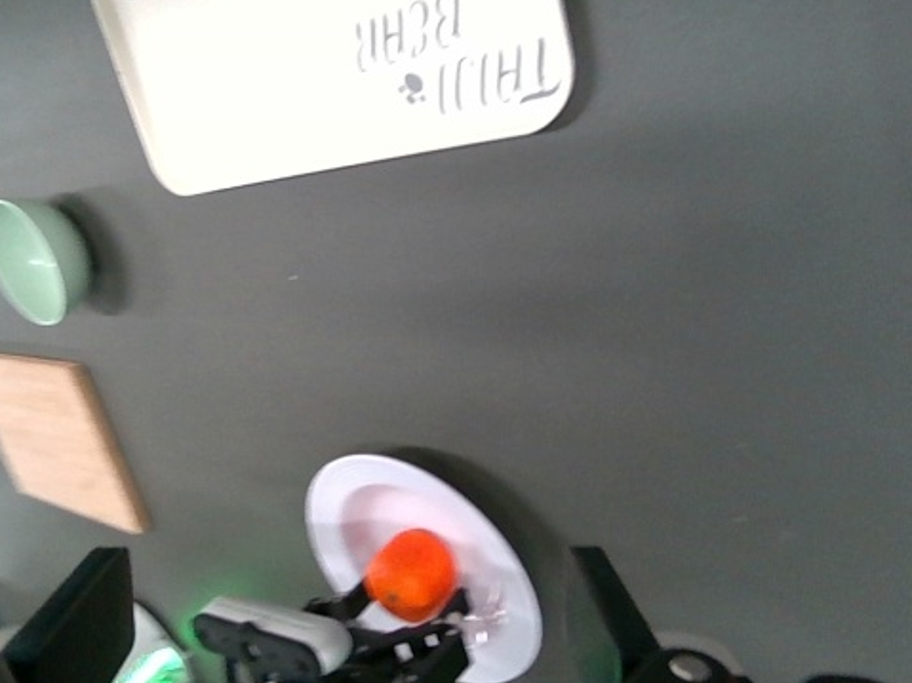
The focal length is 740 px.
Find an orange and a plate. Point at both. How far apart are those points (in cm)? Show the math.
Orange: at (412, 571), depth ≈ 55.5 cm
Plate: at (366, 499), depth ≈ 61.0 cm
Difference in the image plane ≈ 5.4 cm
Depth difference = 61.0 - 55.5 = 5.5 cm
Distance = √(difference in the image plane² + depth difference²) = √(5.4² + 5.5²) = 7.7 cm
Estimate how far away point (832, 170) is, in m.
0.334
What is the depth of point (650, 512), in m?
0.469
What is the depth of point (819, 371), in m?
0.373
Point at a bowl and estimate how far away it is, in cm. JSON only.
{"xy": [37, 253], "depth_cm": 75.4}
